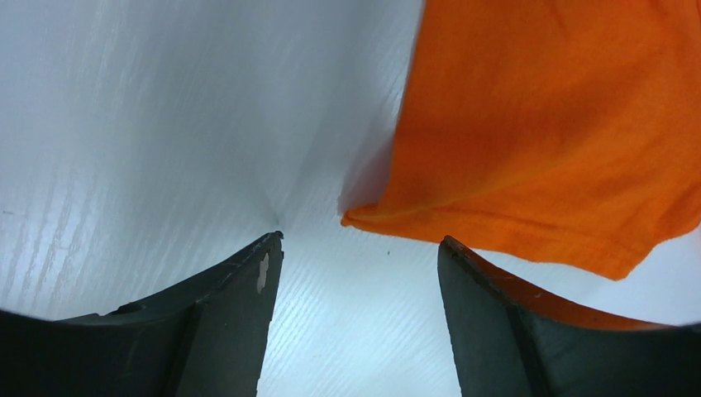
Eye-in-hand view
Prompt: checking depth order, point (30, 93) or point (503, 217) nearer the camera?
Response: Point (30, 93).

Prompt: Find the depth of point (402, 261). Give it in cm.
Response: 18.1 centimeters.

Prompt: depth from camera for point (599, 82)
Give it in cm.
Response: 14.6 centimeters.

